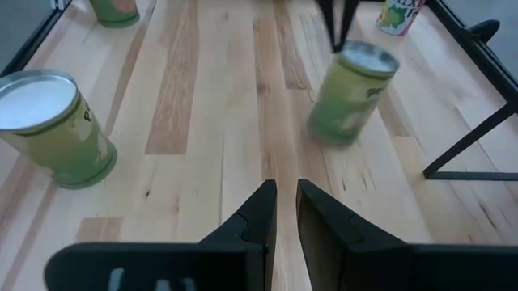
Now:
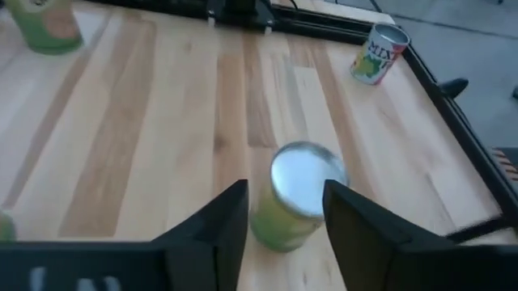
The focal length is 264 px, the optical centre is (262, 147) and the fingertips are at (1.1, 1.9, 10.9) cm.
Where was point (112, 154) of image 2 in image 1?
[176, 98]
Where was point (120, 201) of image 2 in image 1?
[187, 130]
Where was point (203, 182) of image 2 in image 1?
[251, 116]
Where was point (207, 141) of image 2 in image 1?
[251, 87]
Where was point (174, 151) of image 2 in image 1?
[224, 95]
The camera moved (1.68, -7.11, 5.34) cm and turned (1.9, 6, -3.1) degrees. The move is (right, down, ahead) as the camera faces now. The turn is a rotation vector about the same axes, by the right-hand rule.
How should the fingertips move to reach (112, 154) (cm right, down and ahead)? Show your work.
Match in image 1: (176, 98)
Lens distortion: small
Corrected for the turn = (176, 98) rotated by (-1.9, -6, 3.1) degrees = (148, 100)
Disparity in y = 100 - 154 = -54 px
Pixels from centre = 100 - 147 = -47 px
Depth = (focal length × move down - pixels from centre × move ahead) / disparity = (264 × (-7.11) - (-47) × 5.34) / (-54) = (-1877.04 - (-250.98)) / (-54) = -1626.06 / (-54) = 30.1 cm
Right of the camera ≈ -17.2 cm
Down from the camera ≈ 0.9 cm
Offset = (right, down, depth) - fingertips = (-17.2, 0.9, 30.1) - (1.1, 1.9, 10.9) = (-18.3, -1.0, 19.2) cm
Is that point where the fingertips would close? no
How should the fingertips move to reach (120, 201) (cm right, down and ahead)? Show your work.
Match in image 1: (187, 130)
Lens distortion: small
Corrected for the turn = (187, 130) rotated by (-1.9, -6, 3.1) degrees = (157, 133)
Disparity in y = 133 - 201 = -68 px
Pixels from centre = 133 - 147 = -14 px
Depth = (focal length × move down - pixels from centre × move ahead) / disparity = (264 × (-7.11) - (-14) × 5.34) / (-68) = (-1877.04 - (-74.76)) / (-68) = -1802.28 / (-68) = 26.5 cm
Right of the camera ≈ -14.4 cm
Down from the camera ≈ 5.5 cm
Offset = (right, down, depth) - fingertips = (-14.4, 5.5, 26.5) - (1.1, 1.9, 10.9) = (-15.5, 3.6, 15.6) cm
Is that point where the fingertips would close? no
